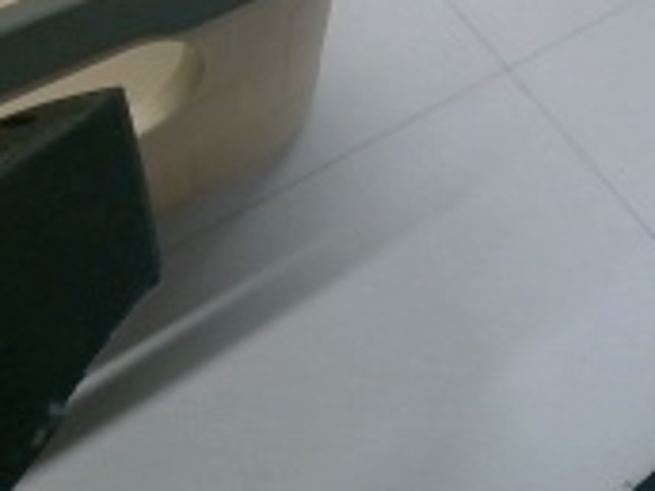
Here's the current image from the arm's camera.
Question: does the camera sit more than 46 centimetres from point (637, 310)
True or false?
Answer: false

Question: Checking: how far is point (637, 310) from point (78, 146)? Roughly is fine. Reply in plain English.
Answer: approx 15 centimetres

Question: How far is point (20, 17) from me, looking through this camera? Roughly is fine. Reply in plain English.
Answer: I'd estimate 12 centimetres.

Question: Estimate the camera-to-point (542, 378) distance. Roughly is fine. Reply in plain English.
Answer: Point (542, 378) sits about 19 centimetres away.

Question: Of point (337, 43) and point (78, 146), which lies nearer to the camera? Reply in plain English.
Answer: It looks like point (78, 146) is nearer.

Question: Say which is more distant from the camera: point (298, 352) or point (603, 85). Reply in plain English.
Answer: I'd go with point (603, 85).

